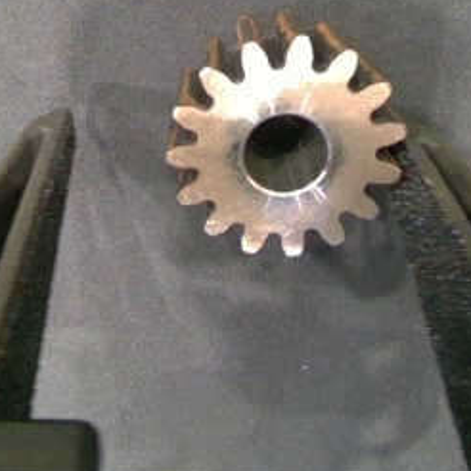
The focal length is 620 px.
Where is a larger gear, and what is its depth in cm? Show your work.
Location: (288, 157)
Edges: (241, 223), (342, 47)
Apparent size = √((342 − 241)² + (223 − 47)²) = 203 px
True size ≈ 3.6 cm
Distance from the camera = focal length × true size / apparent size = 620 × 3.6 / 203 = 11.0 cm
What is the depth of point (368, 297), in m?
0.153
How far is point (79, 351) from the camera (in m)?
0.163
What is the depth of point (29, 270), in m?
0.086
